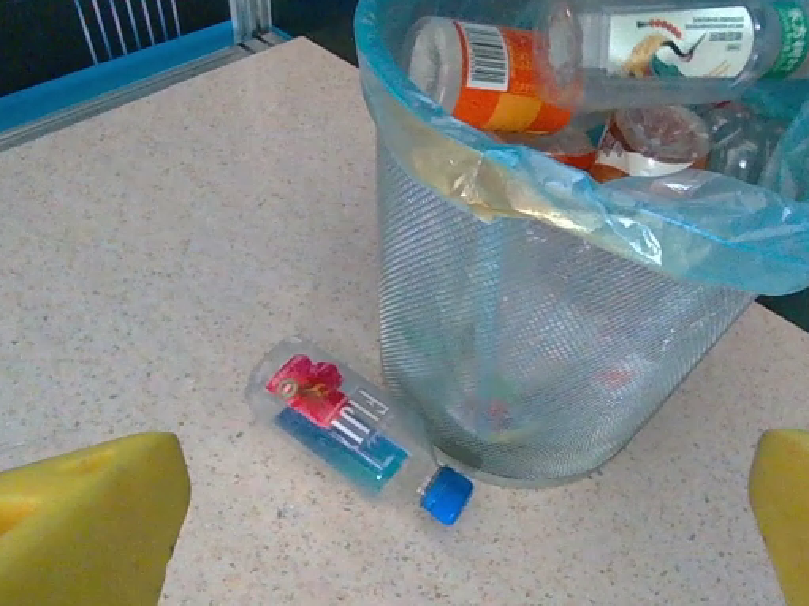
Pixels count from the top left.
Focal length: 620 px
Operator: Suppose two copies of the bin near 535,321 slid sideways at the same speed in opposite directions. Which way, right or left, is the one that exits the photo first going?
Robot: right
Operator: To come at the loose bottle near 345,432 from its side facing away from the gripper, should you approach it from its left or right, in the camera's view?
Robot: left
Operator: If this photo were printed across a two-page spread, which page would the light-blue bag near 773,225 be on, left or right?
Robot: right
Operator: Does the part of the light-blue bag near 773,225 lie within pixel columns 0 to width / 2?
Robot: no
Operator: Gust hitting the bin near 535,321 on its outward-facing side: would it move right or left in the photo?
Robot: left
